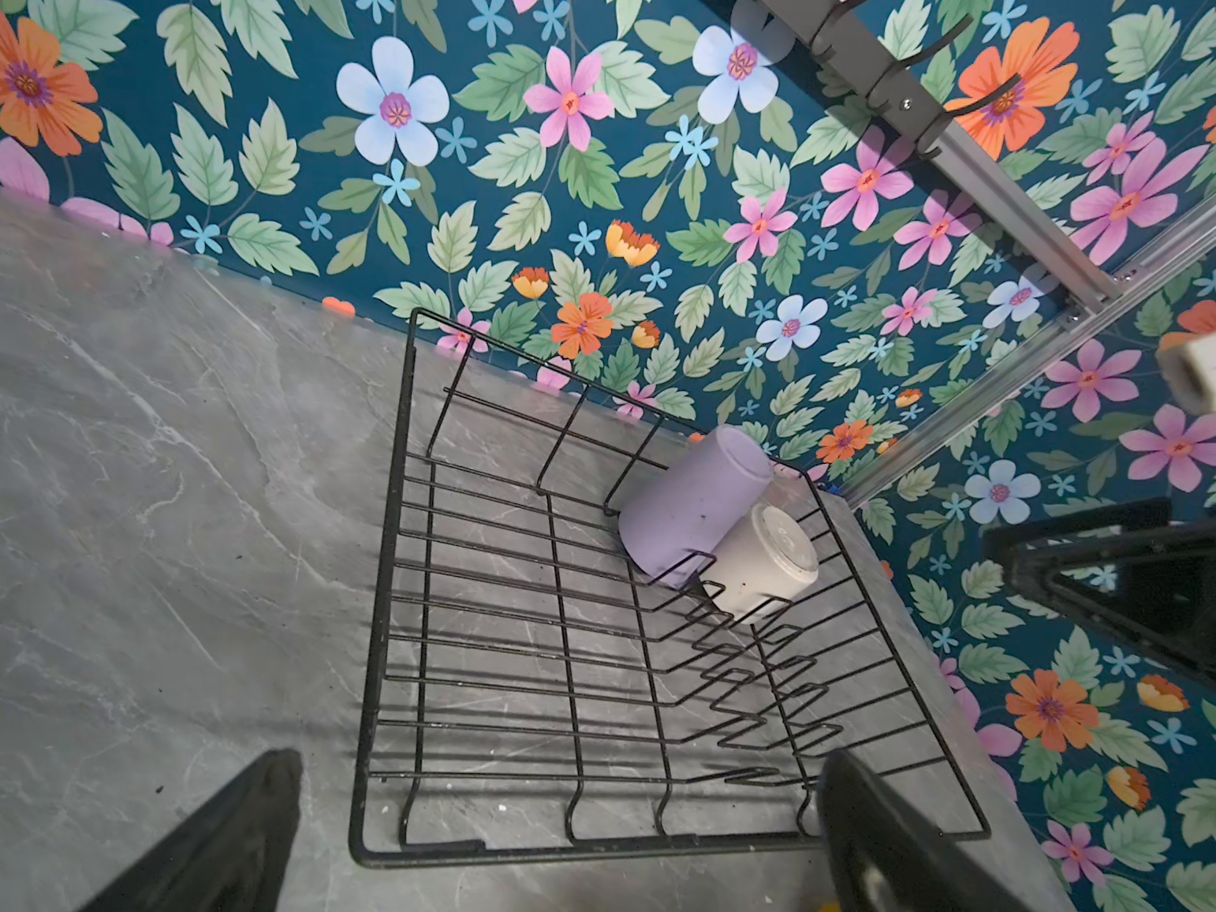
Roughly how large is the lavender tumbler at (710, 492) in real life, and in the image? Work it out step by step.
Actual span ≈ 14.5 cm
Edge pixels: (634, 563), (760, 447)
Span in pixels = sqrt((760 - 634)^2 + (563 - 447)^2) = 171 px
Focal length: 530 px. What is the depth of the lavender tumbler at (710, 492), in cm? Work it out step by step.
Distance from the camera = focal length * actual span / span in pixels = 530 * 14.5 / 171 = 44.9 cm
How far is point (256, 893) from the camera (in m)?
0.082
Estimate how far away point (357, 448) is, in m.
0.442
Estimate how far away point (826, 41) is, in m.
0.414
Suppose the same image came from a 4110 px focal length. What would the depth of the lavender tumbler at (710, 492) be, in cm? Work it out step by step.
Distance from the camera = focal length * actual span / span in pixels = 4110 * 14.5 / 171 = 348.5 cm
